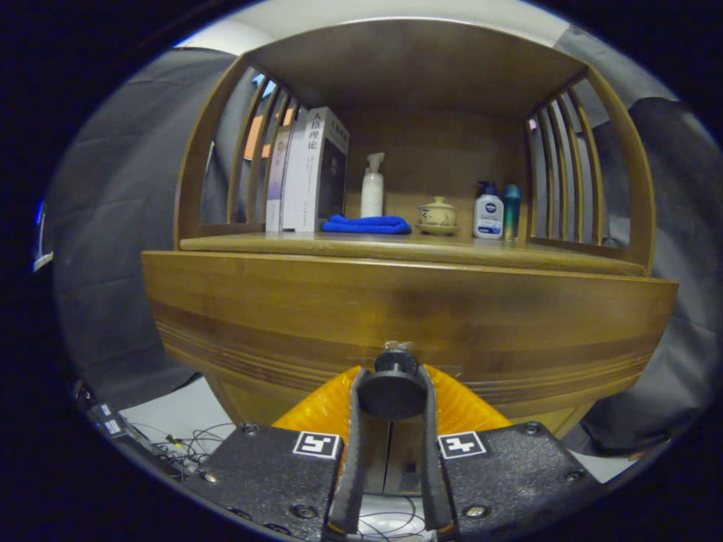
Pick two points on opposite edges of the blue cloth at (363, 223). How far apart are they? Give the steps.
Actual span ≈ 13.9 cm
Edge pixels: (324, 222), (409, 226)
Span in pixels = √((409 − 324)² + (226 − 222)²) = 85 px
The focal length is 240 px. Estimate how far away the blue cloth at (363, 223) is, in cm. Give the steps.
Distance = focal length × actual span / span in pixels = 240 × 13.9 / 85 = 39.2 cm
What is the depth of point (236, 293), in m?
0.145
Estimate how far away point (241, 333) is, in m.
0.152
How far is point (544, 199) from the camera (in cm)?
41.4
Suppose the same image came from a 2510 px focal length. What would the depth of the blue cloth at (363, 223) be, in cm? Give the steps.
Distance = focal length × actual span / span in pixels = 2510 × 13.9 / 85 = 410.5 cm
